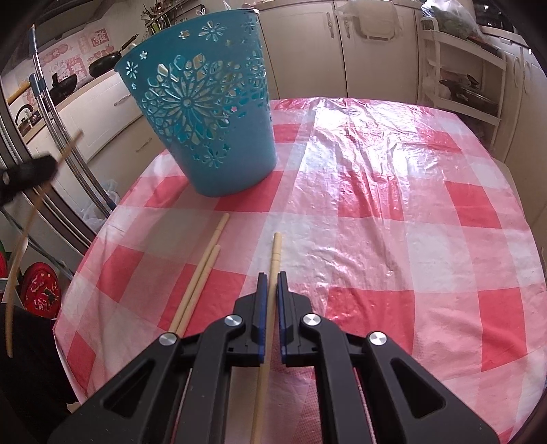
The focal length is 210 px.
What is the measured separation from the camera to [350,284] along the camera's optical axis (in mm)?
118

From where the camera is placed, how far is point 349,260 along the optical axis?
0.128 meters

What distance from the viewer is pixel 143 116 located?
3.134 feet

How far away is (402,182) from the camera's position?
0.159 m

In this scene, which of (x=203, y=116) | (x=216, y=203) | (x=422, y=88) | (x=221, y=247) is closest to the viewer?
(x=203, y=116)

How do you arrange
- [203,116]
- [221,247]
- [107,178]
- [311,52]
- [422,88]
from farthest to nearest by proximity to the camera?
[107,178] → [311,52] → [422,88] → [221,247] → [203,116]

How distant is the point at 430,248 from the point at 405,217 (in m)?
0.032

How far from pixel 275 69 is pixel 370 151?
99.4 cm

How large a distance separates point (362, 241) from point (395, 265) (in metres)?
0.028

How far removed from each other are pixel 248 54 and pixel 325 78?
973mm

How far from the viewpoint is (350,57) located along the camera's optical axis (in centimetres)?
67.7

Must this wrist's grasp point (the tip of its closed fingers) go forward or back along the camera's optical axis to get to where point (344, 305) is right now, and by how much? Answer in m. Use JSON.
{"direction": "back", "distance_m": 0.018}

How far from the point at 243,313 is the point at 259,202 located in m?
0.111

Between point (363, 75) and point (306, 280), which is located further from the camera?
point (363, 75)

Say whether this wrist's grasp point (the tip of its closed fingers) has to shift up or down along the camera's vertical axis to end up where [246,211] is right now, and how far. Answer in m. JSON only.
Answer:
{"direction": "up", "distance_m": 0.051}

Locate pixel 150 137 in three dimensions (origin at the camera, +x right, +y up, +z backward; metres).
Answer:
(-0.769, 0.571, -1.065)

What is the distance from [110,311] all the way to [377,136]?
33.4 centimetres

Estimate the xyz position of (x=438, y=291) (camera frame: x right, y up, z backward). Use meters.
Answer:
(0.102, -0.039, -0.097)

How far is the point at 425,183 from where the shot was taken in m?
0.152

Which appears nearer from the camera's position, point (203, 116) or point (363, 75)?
point (203, 116)

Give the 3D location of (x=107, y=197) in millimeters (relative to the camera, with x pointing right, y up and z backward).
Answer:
(-506, 95, -486)

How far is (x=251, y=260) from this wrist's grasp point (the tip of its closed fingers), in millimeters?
27

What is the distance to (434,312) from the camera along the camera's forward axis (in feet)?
0.296

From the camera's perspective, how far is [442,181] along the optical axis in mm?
149

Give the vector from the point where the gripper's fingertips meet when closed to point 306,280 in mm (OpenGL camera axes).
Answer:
(19, 4, 2)

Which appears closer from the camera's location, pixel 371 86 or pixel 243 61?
pixel 243 61

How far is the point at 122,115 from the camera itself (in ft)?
2.626
